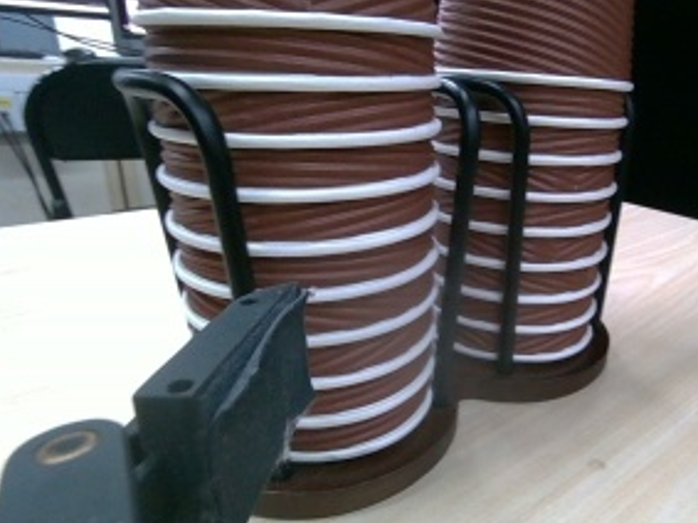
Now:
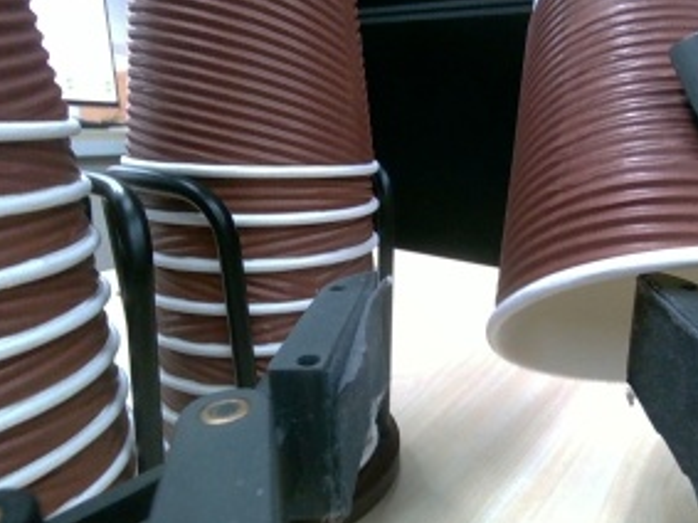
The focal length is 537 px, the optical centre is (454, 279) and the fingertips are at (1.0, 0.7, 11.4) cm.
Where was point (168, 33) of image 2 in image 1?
out of view
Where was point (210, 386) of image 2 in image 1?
[481, 256]
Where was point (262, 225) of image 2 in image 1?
[543, 126]
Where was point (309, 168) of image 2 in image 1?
[584, 80]
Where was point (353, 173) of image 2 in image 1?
[617, 87]
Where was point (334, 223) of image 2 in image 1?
[595, 130]
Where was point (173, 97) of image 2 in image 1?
[483, 13]
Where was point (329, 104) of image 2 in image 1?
[604, 22]
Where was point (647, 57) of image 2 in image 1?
out of view
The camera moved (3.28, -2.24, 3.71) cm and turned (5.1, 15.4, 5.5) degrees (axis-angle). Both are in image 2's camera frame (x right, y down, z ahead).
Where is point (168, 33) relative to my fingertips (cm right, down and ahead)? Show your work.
In image 1: out of view, so can't triangulate
Depth by eye ≈ 15.6 cm
Right of the camera = (x - centre x) · depth / focal length = (168 - 454) · 15.6 / 537 = -8.3 cm
Down from the camera = (y - centre y) · depth / focal length = (33 - 279) · 15.6 / 537 = -7.1 cm
Offset = (right, down, depth) - fingertips = (-8.3, -7.1, 15.6) - (1.0, 0.7, 11.4) = (-9.3, -7.8, 4.2) cm
Would the fingertips close on that exact spot? no
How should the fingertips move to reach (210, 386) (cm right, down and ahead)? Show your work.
In image 1: (481, 256)
Lens distortion: small
With the camera's turn undone = (481, 256) rotated by (-5.1, -15.4, -5.5) degrees = (335, 309)
Shift in x = 335 - 210 = 125 px
Pixels from centre = 335 - 454 = -119 px
Depth = (focal length · move right - pixels from centre · move ahead) / shift = (537 · 3.28 - (-119) · 3.71) / 125 = (1761.36 - (-441.49)) / 125 = 2202.85 / 125 = 17.6 cm
Right of the camera = (x - centre x) · depth / focal length = (210 - 454) · 17.6 / 537 = -8.0 cm
Down from the camera = (y - centre y) · depth / focal length = (386 - 279) · 17.6 / 537 = 3.5 cm
Offset = (right, down, depth) - fingertips = (-8.0, 3.5, 17.6) - (1.0, 0.7, 11.4) = (-9.0, 2.8, 6.2) cm
Would the fingertips close on that exact spot? no
